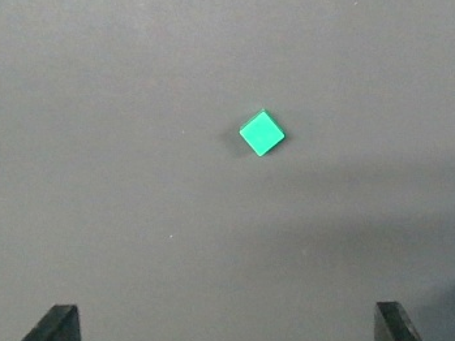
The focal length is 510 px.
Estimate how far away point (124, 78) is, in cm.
56.7
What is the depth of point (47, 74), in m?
0.565
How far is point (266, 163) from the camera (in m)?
0.587
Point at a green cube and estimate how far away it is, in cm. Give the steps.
Position in the image: (261, 133)
Endpoints: (251, 120), (273, 146)
Apparent span = √((273 - 251)² + (146 - 120)²) = 34 px
True span ≈ 3.7 cm
Distance = focal length · true span / apparent span = 510 · 3.7 / 34 = 55.5 cm
